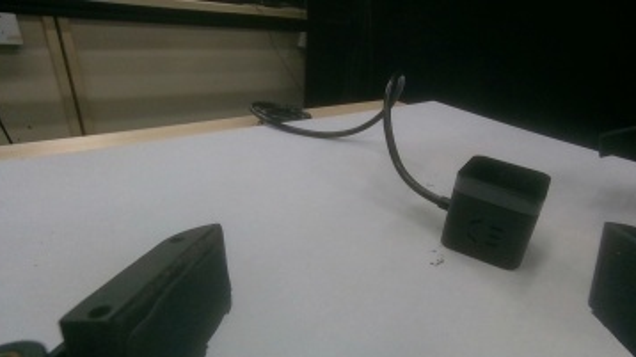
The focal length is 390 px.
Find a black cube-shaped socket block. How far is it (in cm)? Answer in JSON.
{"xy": [500, 190], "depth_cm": 25.1}
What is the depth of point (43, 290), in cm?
19.6
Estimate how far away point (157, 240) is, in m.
0.24
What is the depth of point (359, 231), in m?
0.29
